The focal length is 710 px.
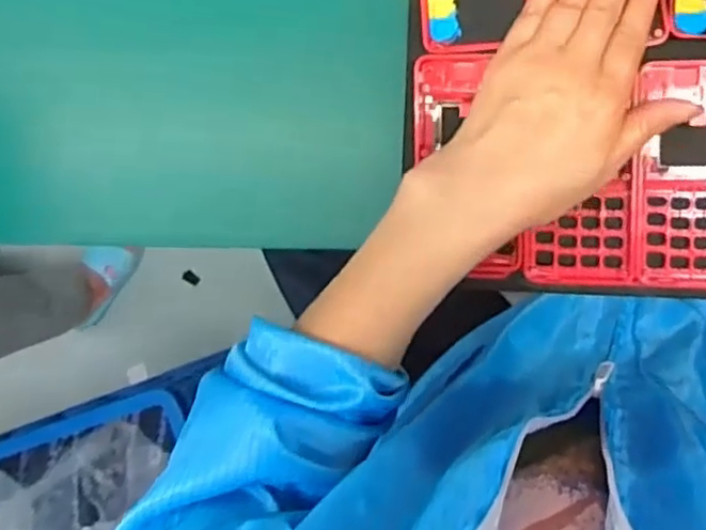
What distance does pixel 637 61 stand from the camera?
341 millimetres

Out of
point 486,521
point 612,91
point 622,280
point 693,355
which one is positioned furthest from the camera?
point 693,355

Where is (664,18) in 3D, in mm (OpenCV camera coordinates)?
(167, -132, 349)

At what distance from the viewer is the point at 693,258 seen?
372 mm

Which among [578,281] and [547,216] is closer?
[547,216]

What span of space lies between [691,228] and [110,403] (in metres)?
1.163

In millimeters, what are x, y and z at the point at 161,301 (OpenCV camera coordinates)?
(-374, 70, 1527)

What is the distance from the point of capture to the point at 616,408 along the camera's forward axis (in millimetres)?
404

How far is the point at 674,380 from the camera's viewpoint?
43.1cm

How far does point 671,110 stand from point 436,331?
0.363 metres

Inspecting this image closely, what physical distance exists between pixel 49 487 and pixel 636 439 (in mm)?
1123

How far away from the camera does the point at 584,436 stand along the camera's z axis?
0.384m

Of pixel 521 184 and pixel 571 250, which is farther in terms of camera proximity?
pixel 571 250

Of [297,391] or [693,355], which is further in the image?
[693,355]

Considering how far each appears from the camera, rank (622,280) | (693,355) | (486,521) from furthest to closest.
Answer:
(693,355) > (622,280) > (486,521)

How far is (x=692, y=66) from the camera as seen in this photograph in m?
0.352

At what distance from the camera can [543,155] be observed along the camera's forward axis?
0.337 metres

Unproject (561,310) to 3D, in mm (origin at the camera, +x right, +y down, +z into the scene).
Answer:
(155, 34, 509)

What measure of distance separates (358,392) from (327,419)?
0.098 feet

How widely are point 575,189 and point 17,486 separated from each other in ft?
3.999

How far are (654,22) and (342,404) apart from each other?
10.31 inches

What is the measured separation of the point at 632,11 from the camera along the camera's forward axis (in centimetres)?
34.5

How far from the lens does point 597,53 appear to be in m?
0.338
